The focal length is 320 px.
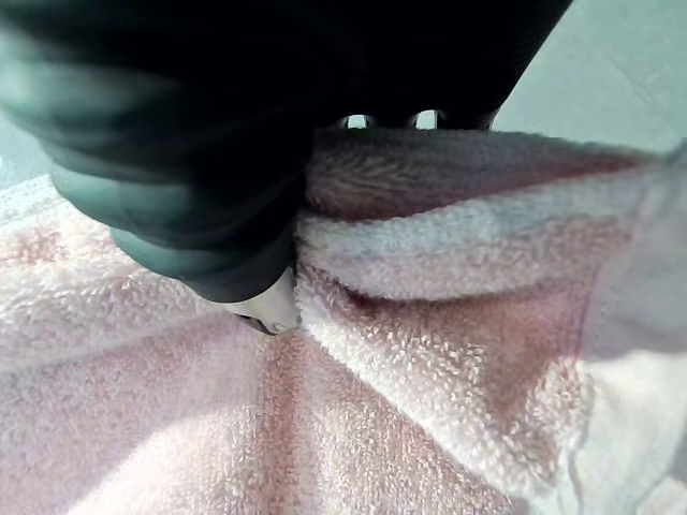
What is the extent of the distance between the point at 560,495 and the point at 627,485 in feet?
0.085

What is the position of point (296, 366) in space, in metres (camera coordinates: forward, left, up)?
(0.102, 0.012, -0.030)

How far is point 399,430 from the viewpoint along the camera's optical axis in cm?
9.4

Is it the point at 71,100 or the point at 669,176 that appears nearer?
the point at 71,100

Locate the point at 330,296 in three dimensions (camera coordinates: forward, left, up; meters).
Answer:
(0.077, 0.001, -0.006)

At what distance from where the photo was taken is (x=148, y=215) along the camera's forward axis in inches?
2.08

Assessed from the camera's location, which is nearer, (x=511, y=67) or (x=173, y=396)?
(x=511, y=67)

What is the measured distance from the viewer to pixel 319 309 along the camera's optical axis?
0.078 meters

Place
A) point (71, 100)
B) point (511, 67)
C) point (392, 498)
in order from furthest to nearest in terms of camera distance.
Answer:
point (392, 498) → point (511, 67) → point (71, 100)

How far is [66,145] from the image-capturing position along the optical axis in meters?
0.043

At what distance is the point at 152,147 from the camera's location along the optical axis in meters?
0.044

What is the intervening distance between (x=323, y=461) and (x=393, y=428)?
0.080 ft

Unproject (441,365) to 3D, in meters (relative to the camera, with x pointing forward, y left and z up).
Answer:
(0.080, -0.026, -0.023)

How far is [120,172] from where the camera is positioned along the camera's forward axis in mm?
47

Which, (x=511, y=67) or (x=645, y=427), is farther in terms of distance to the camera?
(x=645, y=427)

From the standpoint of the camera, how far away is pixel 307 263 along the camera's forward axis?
0.247 ft

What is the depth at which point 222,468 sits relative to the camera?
100 mm

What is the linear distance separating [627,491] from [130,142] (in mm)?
163

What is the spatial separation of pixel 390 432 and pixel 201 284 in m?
0.068

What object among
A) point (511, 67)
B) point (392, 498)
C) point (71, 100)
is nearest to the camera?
point (71, 100)

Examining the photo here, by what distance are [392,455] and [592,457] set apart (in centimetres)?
6.4

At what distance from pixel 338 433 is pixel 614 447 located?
0.088 metres

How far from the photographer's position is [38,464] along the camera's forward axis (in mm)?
103
